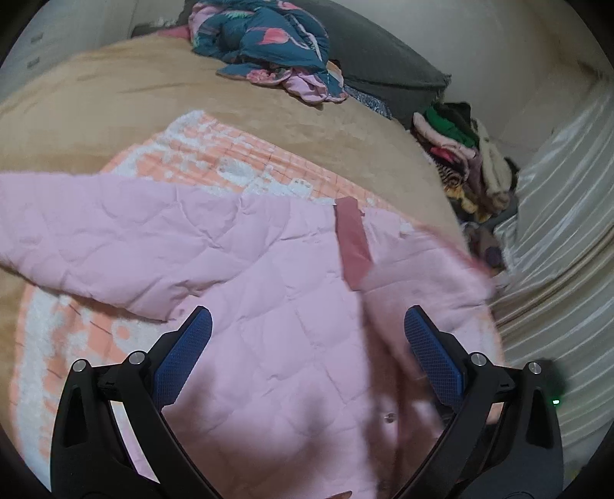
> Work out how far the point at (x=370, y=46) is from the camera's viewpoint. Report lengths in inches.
48.8 in
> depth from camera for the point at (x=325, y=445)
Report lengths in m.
0.178 m
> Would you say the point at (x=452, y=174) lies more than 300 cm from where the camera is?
No
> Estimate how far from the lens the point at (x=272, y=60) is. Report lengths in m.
0.711 m
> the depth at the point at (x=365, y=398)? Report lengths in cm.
23.6 cm
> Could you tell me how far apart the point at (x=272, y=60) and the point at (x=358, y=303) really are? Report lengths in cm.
91.6 cm
